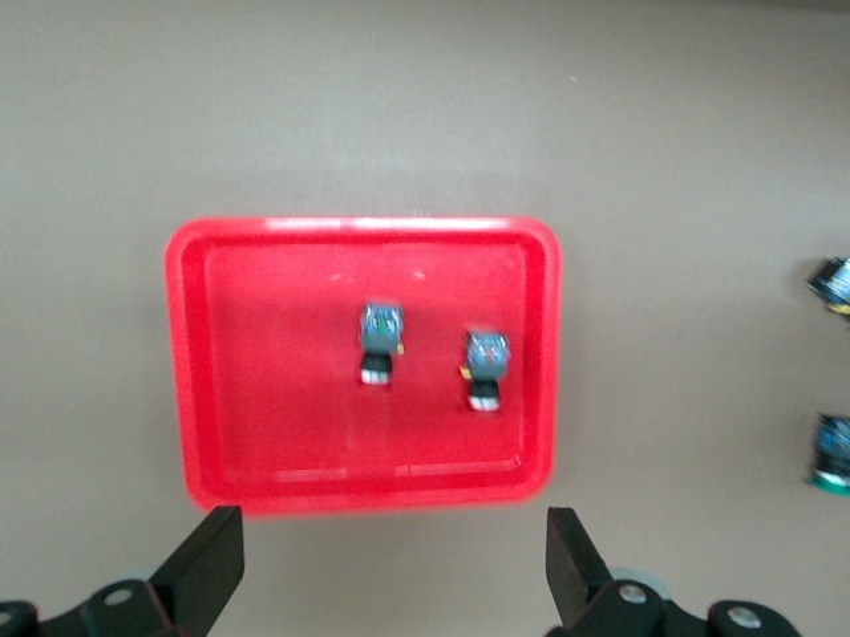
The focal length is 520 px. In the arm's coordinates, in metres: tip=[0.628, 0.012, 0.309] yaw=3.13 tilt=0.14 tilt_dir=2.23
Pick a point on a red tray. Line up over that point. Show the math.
Red tray: at (284, 431)
Spot straight below the gripper: (387, 332)
Offset right in the picture ~ -0.099 m
Offset up in the picture ~ -0.098 m
Picture right, in the arm's axes = (cos(yaw), sin(yaw)) = (cos(3.13), sin(3.13)) = (-1.000, 0.012)
Picture up, in the arm's axes = (-sin(yaw), cos(yaw)) = (-0.012, -1.000)
Move = offset right * picture right + offset up * picture up = -0.099 * (-1.000, 0.012) + (-0.098) * (-0.012, -1.000) = (0.100, 0.097) m
New position = tip + move = (0.628, 0.012) + (0.100, 0.097) = (0.728, 0.109) m
Length of the move = sqrt(0.100**2 + 0.097**2) = 0.139 m
Lined up to begin with (within 0.02 m)? 0.139 >= 0.02, so no
